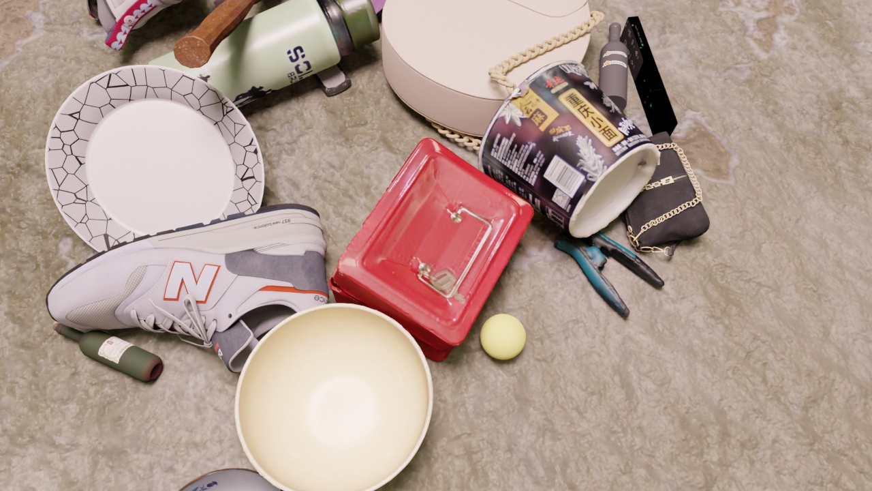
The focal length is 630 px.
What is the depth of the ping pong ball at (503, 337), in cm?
55.1
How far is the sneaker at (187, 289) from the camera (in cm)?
53.6
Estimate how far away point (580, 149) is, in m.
0.513
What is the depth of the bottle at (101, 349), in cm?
55.2
